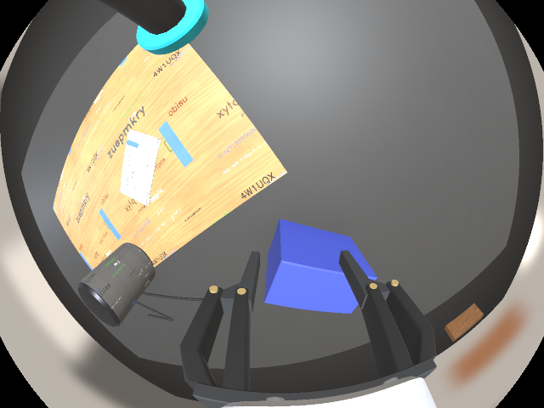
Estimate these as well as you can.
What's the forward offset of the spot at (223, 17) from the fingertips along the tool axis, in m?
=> 0.06 meters
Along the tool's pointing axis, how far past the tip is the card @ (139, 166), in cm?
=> 7 centimeters
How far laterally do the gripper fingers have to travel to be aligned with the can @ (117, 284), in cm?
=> left by 21 centimeters
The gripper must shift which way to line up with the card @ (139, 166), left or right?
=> left
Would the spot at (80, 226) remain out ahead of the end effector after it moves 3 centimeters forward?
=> yes
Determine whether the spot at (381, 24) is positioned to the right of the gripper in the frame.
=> yes
